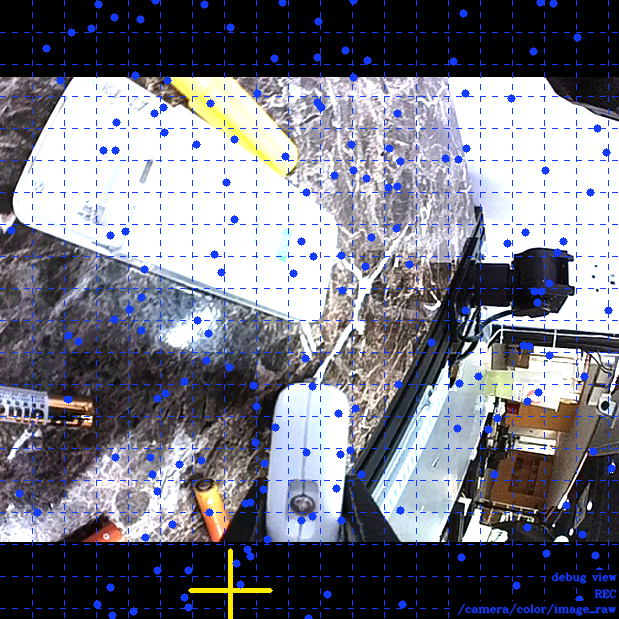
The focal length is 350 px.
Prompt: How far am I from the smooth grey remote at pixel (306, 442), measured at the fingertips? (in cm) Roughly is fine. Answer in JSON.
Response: {"estimate_cm": 3}

